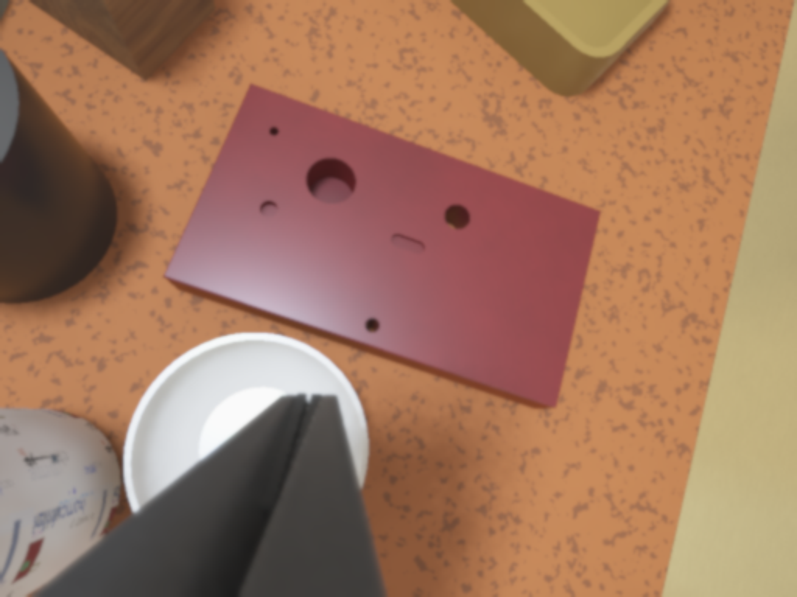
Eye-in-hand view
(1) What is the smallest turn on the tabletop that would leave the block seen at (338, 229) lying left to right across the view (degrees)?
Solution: about 17°
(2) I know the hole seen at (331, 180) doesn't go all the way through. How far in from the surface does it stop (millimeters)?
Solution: about 21 millimetres
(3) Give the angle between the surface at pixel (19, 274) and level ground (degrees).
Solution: about 89°
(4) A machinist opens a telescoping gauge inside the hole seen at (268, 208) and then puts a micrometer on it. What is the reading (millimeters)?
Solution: about 8 millimetres
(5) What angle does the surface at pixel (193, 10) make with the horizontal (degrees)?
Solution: about 90°
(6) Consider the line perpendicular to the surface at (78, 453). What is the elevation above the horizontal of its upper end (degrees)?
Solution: about 0°
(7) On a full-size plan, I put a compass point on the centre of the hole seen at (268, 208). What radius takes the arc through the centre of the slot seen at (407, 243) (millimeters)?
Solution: about 62 millimetres
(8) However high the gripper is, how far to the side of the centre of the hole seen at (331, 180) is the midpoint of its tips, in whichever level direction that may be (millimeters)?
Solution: about 102 millimetres
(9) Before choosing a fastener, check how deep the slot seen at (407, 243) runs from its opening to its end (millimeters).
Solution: about 3 millimetres
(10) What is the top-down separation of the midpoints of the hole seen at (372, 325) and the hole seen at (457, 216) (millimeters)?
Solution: about 64 millimetres
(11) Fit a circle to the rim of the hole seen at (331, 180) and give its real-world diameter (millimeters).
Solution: about 22 millimetres
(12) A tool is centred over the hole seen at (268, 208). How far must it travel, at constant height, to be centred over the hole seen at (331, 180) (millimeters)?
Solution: about 30 millimetres
